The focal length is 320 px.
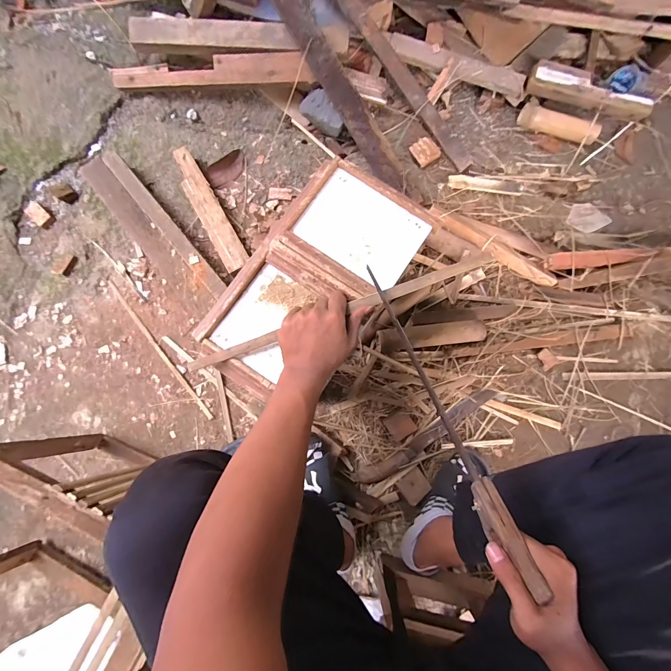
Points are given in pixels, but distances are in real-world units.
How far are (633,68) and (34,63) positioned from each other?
5.108ft

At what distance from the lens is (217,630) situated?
0.604 feet

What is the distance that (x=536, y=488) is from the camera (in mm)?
458

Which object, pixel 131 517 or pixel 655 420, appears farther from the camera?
pixel 655 420

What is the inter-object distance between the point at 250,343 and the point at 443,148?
2.267ft

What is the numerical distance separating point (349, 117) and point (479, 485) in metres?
0.77

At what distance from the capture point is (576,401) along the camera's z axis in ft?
2.38

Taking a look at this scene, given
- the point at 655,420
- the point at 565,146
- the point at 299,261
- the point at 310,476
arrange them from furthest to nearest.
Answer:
1. the point at 565,146
2. the point at 655,420
3. the point at 310,476
4. the point at 299,261

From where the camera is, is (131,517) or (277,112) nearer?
(131,517)

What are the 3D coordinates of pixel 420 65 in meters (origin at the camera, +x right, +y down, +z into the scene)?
(0.215, -0.682, 0.803)

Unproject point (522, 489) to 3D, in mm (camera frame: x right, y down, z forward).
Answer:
(275, 227, 468)

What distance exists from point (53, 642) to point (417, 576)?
29.68 inches

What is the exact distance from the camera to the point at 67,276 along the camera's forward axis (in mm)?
794

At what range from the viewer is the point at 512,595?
307 mm

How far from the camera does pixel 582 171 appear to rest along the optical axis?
77.2 centimetres

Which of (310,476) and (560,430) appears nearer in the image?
(310,476)

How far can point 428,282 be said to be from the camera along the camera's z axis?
1.438 ft

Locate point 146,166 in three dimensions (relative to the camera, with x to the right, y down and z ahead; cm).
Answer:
(-48.8, -43.8, 83.1)

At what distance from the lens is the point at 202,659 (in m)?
0.17

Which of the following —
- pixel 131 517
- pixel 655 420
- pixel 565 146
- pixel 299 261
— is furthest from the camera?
pixel 565 146

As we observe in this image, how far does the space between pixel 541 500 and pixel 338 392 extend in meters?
0.42

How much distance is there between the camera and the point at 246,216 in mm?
801

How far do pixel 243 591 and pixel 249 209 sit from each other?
78.4 centimetres
